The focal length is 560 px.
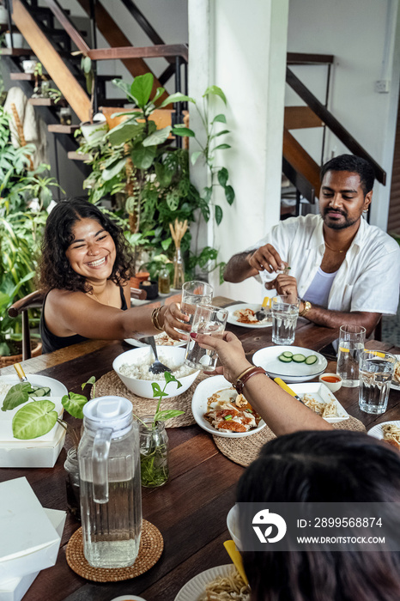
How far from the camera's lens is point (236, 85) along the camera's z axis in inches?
143

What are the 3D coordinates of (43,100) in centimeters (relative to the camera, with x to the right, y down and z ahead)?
(-144, -185, 514)

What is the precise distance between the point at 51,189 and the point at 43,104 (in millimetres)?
1460

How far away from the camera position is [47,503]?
1115 mm

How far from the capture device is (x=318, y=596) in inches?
21.1

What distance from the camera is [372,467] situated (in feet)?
1.82

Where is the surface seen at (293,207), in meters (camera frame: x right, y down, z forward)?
(0.93, -0.92, 5.51)

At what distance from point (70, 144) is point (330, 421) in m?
4.41

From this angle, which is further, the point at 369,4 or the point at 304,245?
the point at 369,4

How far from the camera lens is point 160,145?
4371 mm

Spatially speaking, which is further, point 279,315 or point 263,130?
point 263,130

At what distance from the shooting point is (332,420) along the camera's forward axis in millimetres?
1397

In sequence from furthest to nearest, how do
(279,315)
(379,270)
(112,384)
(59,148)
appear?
(59,148) > (379,270) > (279,315) > (112,384)

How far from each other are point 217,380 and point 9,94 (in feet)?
15.6

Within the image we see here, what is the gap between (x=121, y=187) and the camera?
167 inches

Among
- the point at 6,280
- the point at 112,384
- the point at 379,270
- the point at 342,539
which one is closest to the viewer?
the point at 342,539

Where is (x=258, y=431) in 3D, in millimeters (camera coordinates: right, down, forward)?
(145, 323, 1375)

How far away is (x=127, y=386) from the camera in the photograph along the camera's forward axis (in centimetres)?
153

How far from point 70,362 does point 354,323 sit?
114 cm

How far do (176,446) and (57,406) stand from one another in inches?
11.8

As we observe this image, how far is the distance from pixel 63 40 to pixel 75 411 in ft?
17.5

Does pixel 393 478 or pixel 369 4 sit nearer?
pixel 393 478

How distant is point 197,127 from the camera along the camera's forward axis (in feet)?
12.9
